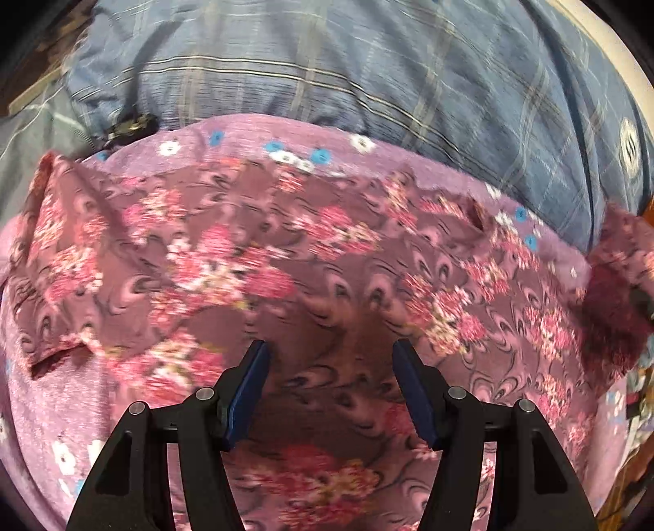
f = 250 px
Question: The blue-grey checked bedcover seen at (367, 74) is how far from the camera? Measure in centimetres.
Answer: The distance between the lens and the blue-grey checked bedcover seen at (367, 74) is 22.3 cm.

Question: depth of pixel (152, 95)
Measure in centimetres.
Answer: As far as I can tell, pixel (152, 95) is 23.3 cm from the camera.

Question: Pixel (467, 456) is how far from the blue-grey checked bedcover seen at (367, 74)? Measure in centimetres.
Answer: From the blue-grey checked bedcover seen at (367, 74) to pixel (467, 456) it is 33.1 cm.

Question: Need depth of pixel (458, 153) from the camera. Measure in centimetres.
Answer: From the lens, pixel (458, 153) is about 26.2 cm away.

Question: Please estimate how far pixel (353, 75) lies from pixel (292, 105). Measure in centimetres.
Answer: Straight-line distance, pixel (353, 75) to pixel (292, 105): 8.4 cm.

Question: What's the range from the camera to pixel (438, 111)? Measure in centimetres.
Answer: The z-distance from the camera to pixel (438, 111) is 23.7 cm.

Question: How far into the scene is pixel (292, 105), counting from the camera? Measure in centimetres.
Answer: From the lens, pixel (292, 105) is about 25.5 cm away.

